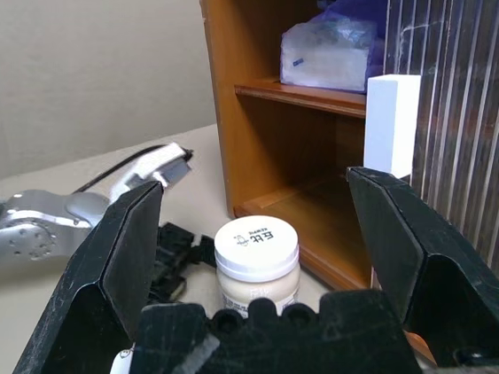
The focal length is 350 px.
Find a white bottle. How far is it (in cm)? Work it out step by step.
Position in the image: (255, 245)
Edge pixels: (217, 269), (297, 262)
Apparent span = √((297 - 217)² + (269 - 262)²) = 80 px
Real span ≈ 4.9 cm
Depth = focal length · real span / apparent span = 350 · 4.9 / 80 = 21.4 cm
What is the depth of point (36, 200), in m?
0.30
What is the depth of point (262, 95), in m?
0.32
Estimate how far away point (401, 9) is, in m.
0.18
